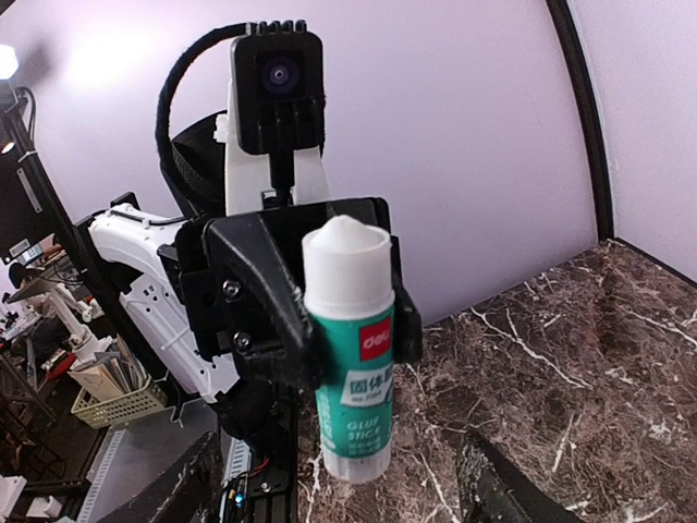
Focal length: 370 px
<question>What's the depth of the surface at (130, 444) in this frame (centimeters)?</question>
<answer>66.7 cm.</answer>
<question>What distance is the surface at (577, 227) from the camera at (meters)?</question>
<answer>0.676 m.</answer>
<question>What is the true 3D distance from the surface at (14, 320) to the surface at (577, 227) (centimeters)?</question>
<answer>394.6 cm.</answer>
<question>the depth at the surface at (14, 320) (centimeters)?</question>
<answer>248.5 cm.</answer>
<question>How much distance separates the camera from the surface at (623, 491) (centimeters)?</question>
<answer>26.3 cm.</answer>
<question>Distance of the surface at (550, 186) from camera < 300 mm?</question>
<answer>No.</answer>
